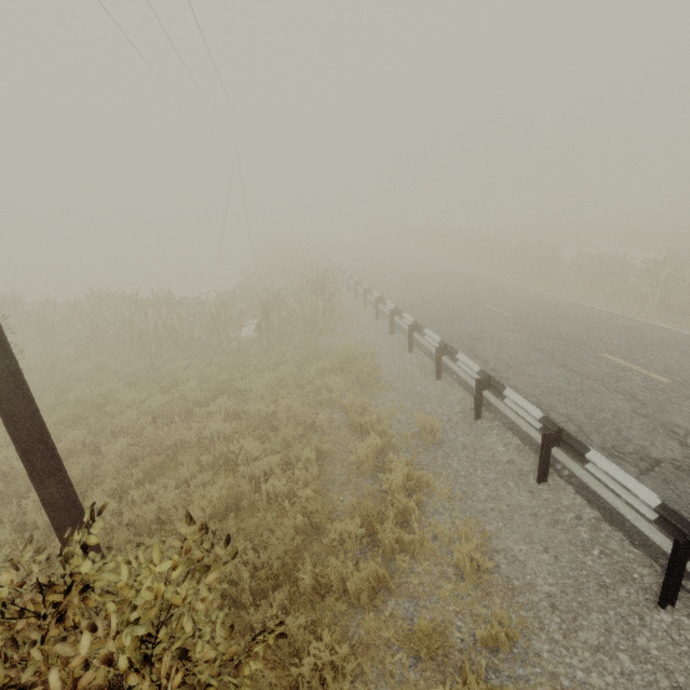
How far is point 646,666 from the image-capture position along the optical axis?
3800 mm

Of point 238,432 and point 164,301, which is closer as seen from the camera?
point 238,432

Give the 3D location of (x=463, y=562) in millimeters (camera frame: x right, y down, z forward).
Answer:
(1330, 2457, 4610)

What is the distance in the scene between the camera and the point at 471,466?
6.70m

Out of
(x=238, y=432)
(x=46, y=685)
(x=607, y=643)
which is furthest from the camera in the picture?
(x=238, y=432)

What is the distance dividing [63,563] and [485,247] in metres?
27.7

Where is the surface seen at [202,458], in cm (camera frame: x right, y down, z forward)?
(-254, 202, 699)

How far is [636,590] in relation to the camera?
4508 mm

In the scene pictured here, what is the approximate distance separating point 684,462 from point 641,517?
1609mm

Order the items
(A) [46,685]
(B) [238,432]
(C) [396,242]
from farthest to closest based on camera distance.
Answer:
(C) [396,242] → (B) [238,432] → (A) [46,685]

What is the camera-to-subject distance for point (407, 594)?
14.9 ft

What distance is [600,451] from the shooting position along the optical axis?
21.7 ft

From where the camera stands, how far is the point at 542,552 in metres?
5.03

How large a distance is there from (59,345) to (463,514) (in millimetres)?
13410

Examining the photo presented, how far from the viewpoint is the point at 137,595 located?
215cm

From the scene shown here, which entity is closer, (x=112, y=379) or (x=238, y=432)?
(x=238, y=432)

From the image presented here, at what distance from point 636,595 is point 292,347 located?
32.5ft

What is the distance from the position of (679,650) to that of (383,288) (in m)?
17.5

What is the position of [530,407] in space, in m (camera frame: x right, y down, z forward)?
(3.04, 1.02, 6.73)

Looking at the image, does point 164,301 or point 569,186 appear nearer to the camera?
point 164,301
